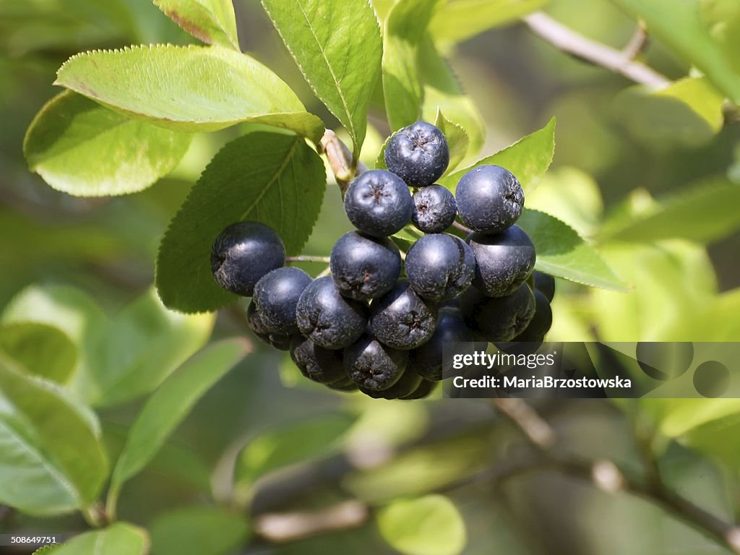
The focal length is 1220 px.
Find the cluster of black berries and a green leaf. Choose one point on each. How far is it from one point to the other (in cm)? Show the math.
Cluster of black berries: at (371, 282), depth ≈ 17.1 cm
Green leaf: at (188, 89), depth ≈ 17.2 cm
Offset in the image plane ≈ 3.8 cm
Depth offset = 17.2 − 17.1 = 0.1 cm
Straight-line distance = √(offset in the image plane² + depth offset²) = √(3.8² + 0.1²) = 3.8 cm
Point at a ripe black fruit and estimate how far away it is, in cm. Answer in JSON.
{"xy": [498, 313], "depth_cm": 18.2}
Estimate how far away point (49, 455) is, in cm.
22.3
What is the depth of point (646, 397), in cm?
26.0
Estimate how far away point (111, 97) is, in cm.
16.3
